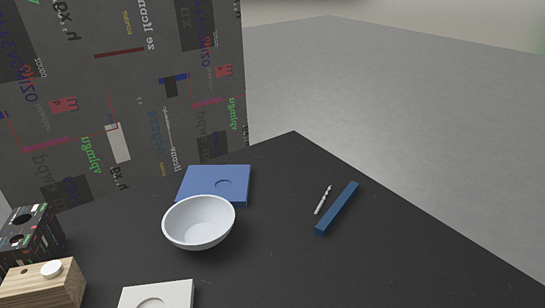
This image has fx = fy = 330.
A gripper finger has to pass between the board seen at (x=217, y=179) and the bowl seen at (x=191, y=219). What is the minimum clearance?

~2.0 cm

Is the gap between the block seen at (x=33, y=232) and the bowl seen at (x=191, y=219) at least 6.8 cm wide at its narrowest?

Yes

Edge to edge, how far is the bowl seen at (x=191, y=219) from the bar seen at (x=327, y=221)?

~11.5 cm

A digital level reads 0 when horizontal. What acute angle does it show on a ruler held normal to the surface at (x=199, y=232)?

~90°

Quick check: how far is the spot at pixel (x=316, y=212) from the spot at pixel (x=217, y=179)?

~18.2 cm

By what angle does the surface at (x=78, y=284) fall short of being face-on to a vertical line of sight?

~90°

